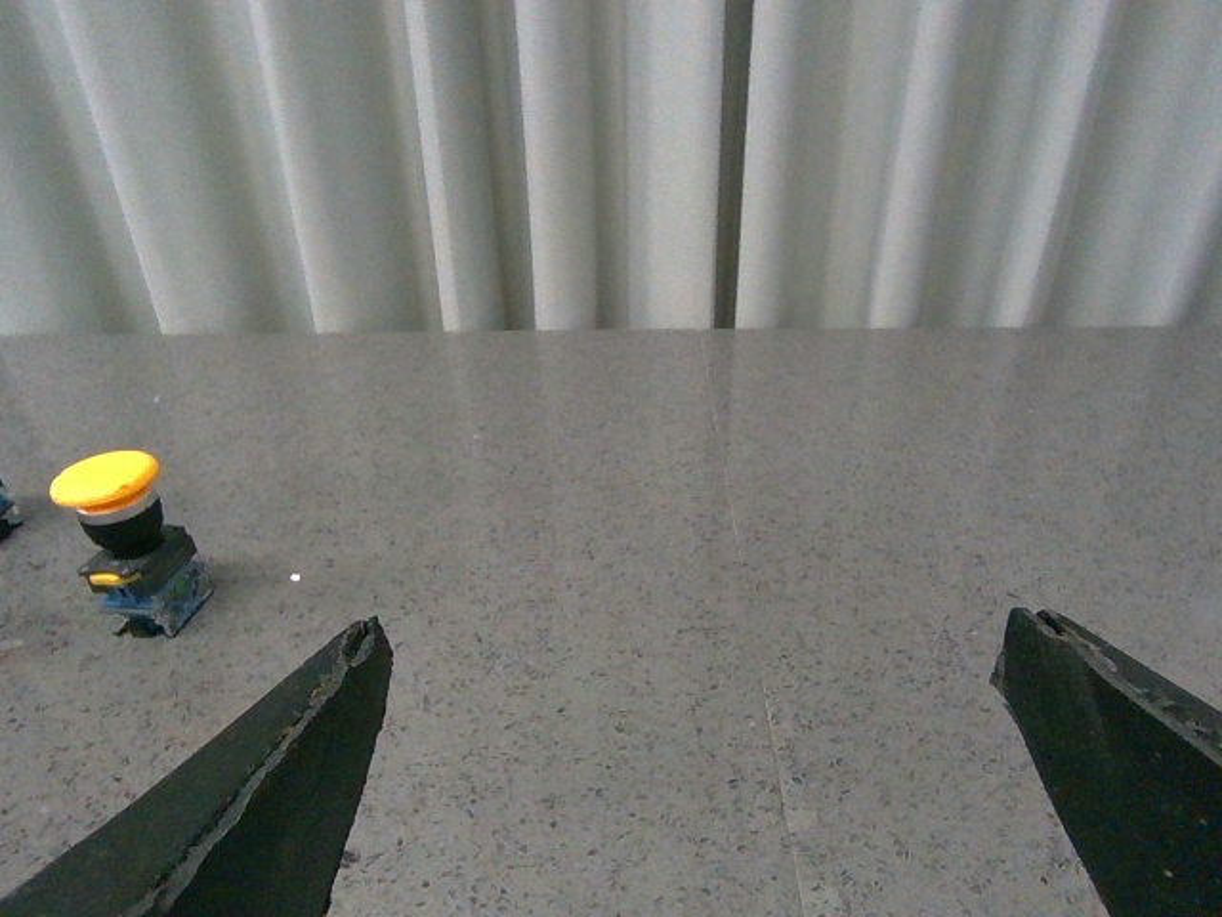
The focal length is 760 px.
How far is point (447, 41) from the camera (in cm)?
57.6
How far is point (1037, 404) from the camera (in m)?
0.523
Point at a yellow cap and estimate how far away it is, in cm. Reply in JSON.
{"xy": [107, 482], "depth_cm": 30.0}
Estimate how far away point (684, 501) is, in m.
0.421
